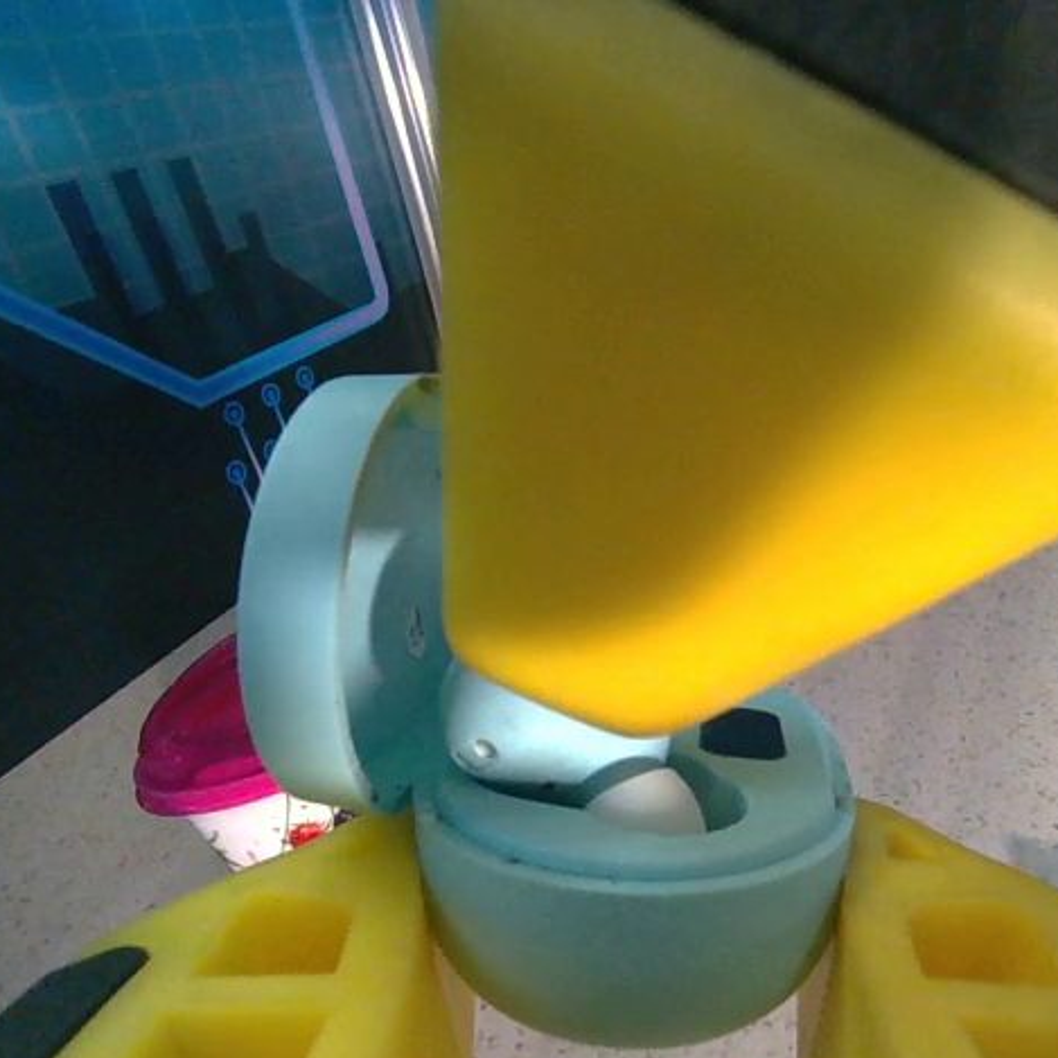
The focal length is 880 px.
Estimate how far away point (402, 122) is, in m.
0.740
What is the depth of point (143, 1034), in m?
0.062
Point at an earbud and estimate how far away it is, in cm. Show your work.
Position in the image: (519, 745)
Edges: (445, 714), (697, 805)
Span in pixels = sqrt((697 - 445)^2 + (805 - 714)^2) = 268 px
Physical span ≈ 2.1 cm
Depth = focal length * physical span / span in pixels = 880 * 2.1 / 268 = 6.9 cm
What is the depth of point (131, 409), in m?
0.573
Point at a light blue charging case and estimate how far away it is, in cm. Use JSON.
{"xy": [610, 935], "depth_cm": 6.1}
